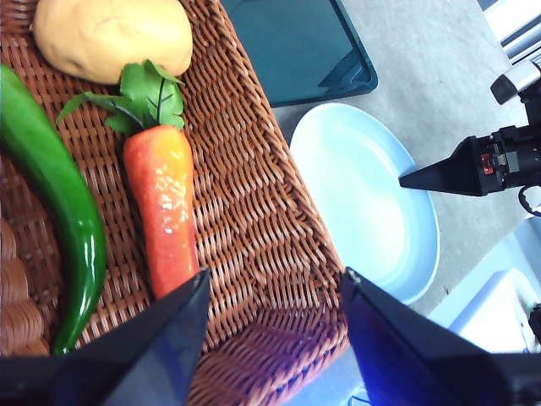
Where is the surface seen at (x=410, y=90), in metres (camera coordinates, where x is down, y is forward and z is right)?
(-0.159, 0.539, 0.186)

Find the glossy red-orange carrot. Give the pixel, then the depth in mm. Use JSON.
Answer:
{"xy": [165, 206], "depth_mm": 222}

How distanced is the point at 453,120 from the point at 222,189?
0.45 meters

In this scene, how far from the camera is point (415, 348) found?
0.07 metres

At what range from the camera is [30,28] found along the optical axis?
0.24 metres

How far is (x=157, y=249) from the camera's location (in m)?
0.22

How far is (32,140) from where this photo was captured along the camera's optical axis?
195mm

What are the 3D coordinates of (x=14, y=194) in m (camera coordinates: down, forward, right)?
(-0.005, 0.209, -0.142)

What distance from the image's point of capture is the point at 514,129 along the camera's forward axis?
371mm

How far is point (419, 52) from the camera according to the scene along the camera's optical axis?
1.972ft

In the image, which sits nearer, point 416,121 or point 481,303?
point 481,303

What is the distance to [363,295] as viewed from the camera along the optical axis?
92mm

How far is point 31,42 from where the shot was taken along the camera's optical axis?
0.24m

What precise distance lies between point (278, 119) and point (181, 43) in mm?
135

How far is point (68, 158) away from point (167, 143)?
53 millimetres

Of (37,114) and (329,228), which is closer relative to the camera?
(37,114)

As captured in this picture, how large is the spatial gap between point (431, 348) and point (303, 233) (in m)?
0.19

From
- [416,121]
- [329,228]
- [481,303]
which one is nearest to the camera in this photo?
[329,228]
